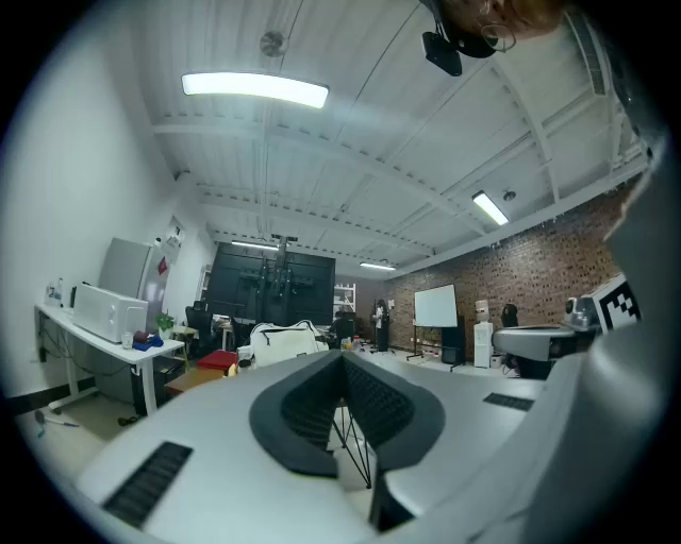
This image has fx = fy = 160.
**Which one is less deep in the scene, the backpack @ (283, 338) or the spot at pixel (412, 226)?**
backpack @ (283, 338)

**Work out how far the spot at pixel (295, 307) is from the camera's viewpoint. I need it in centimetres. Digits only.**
150.0

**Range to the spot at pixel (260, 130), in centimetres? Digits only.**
131.0

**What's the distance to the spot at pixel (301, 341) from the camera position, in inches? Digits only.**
29.8

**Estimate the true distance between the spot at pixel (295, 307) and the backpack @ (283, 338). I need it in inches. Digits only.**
30.8

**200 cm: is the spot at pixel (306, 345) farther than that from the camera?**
No

